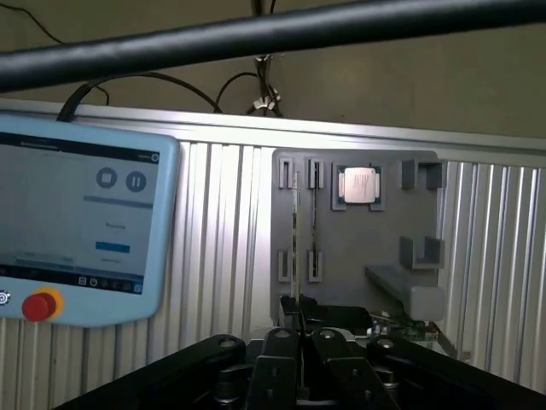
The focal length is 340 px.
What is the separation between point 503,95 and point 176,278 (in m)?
1.41

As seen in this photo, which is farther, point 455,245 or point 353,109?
point 353,109

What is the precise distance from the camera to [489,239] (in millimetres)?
432

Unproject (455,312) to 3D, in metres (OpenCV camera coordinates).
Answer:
(0.239, 0.134, 0.433)

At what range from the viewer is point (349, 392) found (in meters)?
0.07

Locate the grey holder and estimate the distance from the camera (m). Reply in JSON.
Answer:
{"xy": [363, 255], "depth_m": 0.419}

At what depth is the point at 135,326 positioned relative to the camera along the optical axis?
1.391 feet

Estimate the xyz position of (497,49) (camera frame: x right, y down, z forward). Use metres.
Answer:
(0.859, -0.605, 1.265)

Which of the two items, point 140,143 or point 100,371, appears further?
point 100,371

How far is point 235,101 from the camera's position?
1197 mm

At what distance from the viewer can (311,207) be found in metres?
0.42

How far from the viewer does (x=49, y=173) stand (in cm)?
38.3

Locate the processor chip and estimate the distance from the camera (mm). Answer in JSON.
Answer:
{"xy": [358, 184], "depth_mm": 404}

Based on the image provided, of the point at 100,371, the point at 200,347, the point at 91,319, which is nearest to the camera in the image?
the point at 200,347

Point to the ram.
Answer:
(294, 227)

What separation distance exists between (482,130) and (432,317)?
1247 millimetres

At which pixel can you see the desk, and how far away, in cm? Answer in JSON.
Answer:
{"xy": [217, 248], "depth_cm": 42.4}

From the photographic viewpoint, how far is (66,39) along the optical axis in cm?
121.1

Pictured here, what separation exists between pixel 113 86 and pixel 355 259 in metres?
1.17

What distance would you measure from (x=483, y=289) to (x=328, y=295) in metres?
0.20

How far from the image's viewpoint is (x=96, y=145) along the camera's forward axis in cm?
38.0
